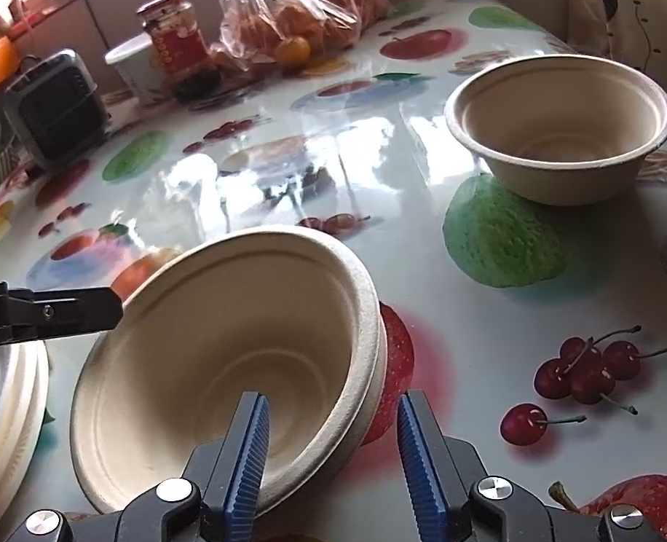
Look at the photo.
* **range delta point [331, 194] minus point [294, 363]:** 3.6 inches
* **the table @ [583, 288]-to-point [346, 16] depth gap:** 11.1 inches
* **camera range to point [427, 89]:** 14.2 inches
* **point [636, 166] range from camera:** 6.9 inches
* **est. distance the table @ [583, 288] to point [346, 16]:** 16.9 inches
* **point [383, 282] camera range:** 8.9 inches
